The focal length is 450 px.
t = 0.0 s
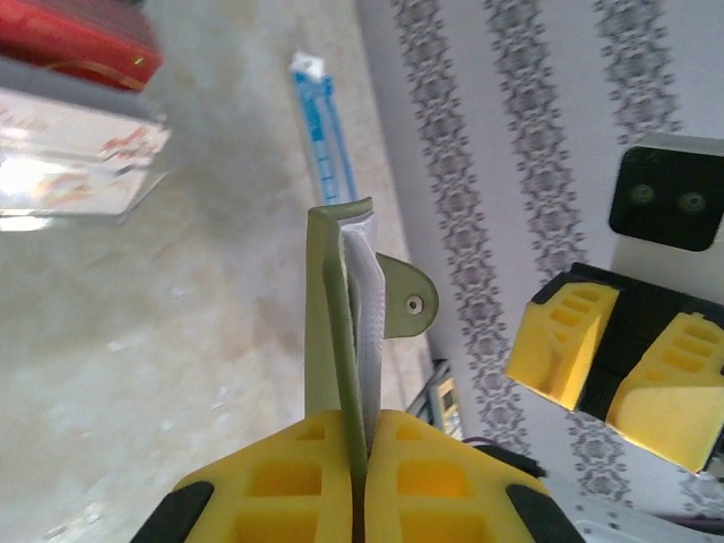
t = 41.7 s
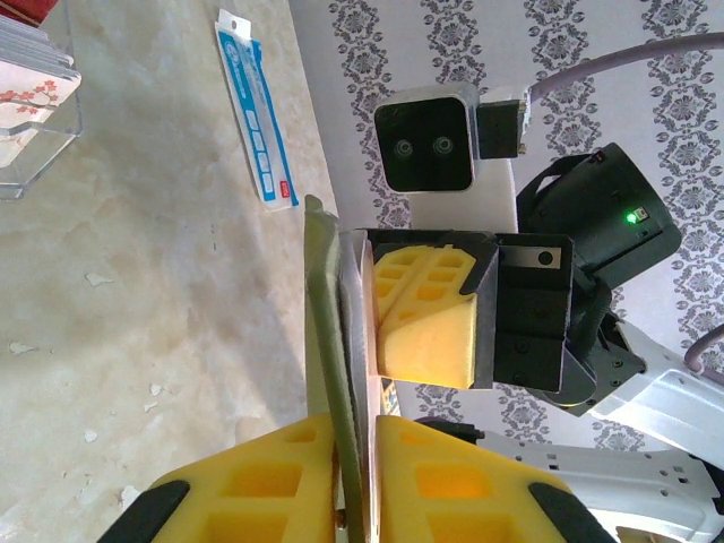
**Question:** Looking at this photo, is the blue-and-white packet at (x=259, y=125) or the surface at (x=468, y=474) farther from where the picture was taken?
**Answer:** The blue-and-white packet at (x=259, y=125)

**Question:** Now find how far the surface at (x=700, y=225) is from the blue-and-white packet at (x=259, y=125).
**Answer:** 59.4 cm

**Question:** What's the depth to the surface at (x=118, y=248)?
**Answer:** 25.0 cm

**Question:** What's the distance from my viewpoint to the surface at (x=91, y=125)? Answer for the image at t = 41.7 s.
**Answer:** 24.7 cm

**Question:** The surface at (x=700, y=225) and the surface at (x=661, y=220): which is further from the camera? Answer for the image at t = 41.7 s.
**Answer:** The surface at (x=700, y=225)

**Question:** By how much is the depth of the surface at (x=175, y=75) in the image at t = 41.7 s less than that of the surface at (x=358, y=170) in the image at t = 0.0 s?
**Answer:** 22.3 cm

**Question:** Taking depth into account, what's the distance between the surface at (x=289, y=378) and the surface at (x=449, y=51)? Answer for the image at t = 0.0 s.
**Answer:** 56.2 cm

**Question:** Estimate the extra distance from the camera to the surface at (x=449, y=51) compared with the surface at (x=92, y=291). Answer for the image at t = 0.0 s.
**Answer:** 44.6 cm

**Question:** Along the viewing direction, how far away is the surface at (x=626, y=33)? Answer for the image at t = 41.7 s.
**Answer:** 57.6 cm

